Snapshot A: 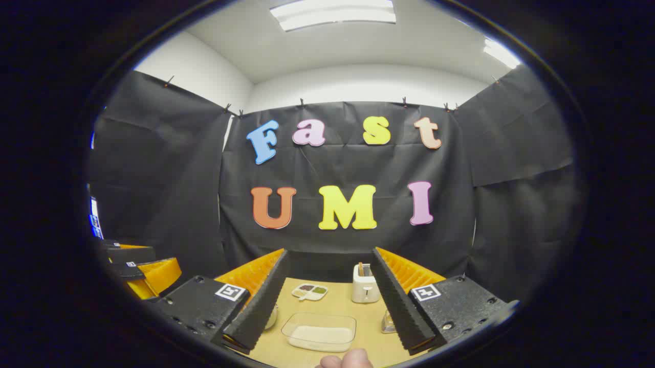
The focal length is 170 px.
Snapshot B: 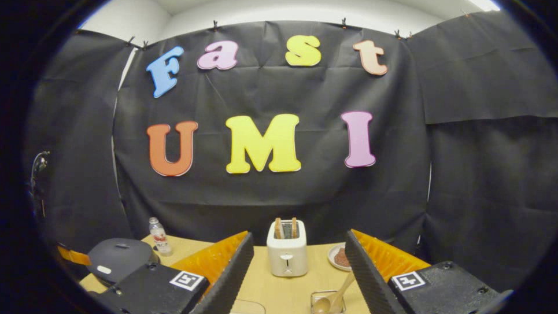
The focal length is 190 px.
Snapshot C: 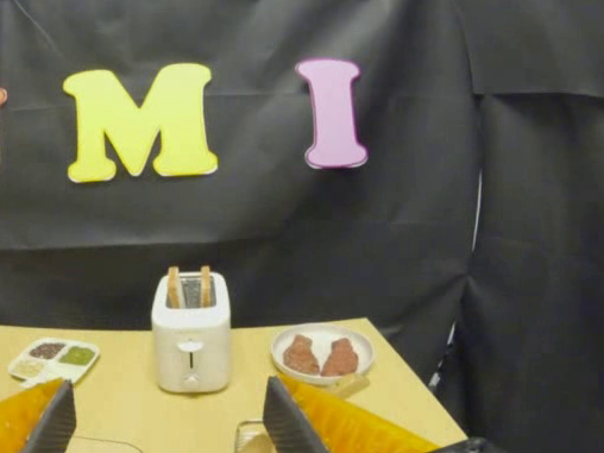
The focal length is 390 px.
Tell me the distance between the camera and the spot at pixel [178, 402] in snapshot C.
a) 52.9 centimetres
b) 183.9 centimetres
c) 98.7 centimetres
a)
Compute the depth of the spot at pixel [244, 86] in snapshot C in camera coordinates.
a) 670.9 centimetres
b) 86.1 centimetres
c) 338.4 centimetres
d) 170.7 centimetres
b)
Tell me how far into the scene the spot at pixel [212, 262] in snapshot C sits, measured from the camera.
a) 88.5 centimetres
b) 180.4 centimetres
a)
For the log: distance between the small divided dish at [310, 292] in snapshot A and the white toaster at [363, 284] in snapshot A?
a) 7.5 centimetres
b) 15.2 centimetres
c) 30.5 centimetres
c)
